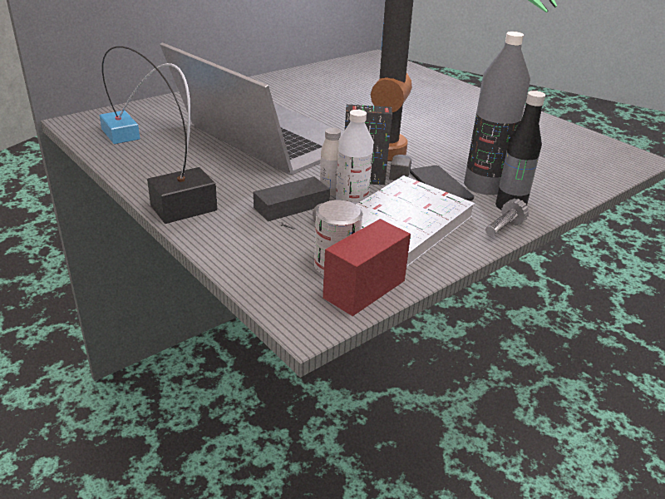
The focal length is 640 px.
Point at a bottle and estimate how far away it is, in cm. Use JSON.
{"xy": [354, 160], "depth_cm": 117.9}
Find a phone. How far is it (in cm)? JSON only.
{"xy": [440, 180], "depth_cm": 133.2}
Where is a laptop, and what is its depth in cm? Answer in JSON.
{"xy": [245, 114], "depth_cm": 130.3}
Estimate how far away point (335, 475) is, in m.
1.74
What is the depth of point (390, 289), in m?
1.02
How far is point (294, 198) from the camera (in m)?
1.19
